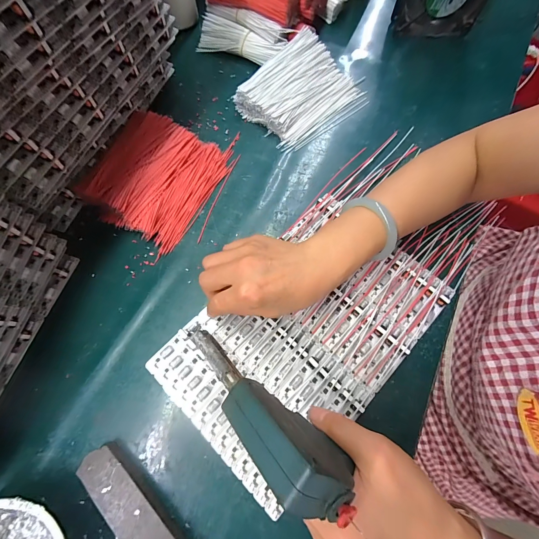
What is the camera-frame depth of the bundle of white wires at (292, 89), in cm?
40.2
